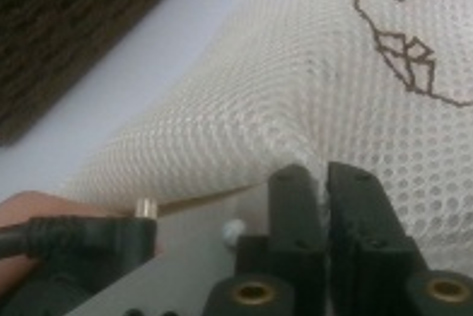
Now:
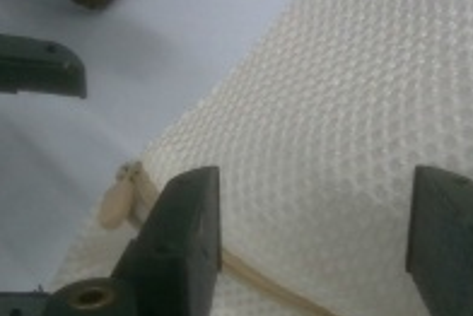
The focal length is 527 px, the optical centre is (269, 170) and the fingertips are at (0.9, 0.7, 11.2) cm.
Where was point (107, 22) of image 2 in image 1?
[11, 158]
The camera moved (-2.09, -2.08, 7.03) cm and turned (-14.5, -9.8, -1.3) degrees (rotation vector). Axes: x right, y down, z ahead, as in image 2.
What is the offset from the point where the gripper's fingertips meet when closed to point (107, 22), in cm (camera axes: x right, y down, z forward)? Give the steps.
Same point in image 1: (11, 158)
Lens distortion: small
Corrected for the turn = (11, 158) rotated by (14.5, 9.8, 1.3) degrees = (110, 21)
Parallax in x = 110 - 107 = 3 px, too small to triangulate
Estimated depth ≈ 22.9 cm
Right of the camera = (x - centre x) × depth / focal length = (107 - 269) × 22.9 / 527 = -7.0 cm
Down from the camera = (y - centre y) × depth / focal length = (22 - 170) × 22.9 / 527 = -6.4 cm
From the fingertips = (right, down, depth) - fingertips = (-7.0, -6.4, 22.9) - (0.9, 0.7, 11.2) = (-7.9, -7.1, 11.7) cm
If I closed now, would that point be between the fingertips? no
